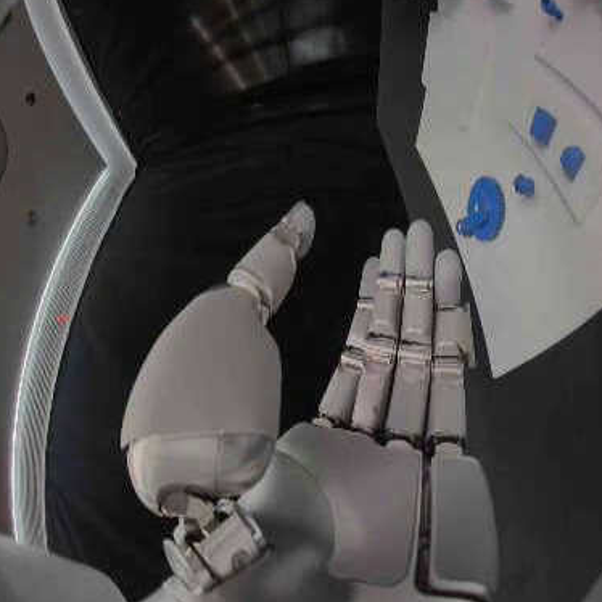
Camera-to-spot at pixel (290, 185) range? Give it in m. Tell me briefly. The depth is 0.863 metres.
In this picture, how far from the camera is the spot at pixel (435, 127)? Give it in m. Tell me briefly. The depth is 0.286 metres.
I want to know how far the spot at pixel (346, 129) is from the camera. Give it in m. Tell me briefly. Roughly 0.953 metres from the viewpoint.
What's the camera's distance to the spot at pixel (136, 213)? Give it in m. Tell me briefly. Roughly 1.080 metres from the viewpoint.
